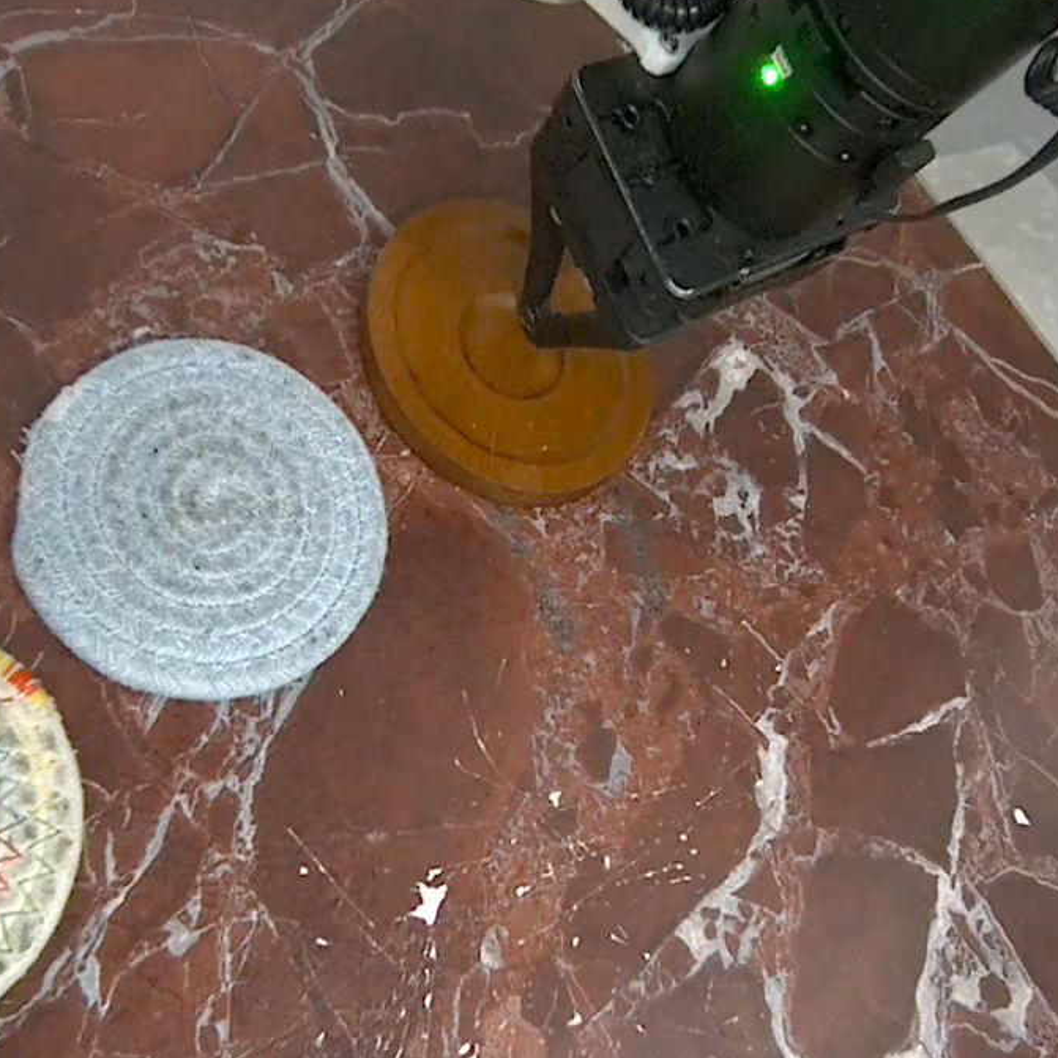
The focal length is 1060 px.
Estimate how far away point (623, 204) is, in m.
0.288
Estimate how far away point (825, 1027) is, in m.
0.346
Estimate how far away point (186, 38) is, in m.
0.370
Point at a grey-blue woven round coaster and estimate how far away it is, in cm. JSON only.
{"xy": [201, 499], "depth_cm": 31.2}
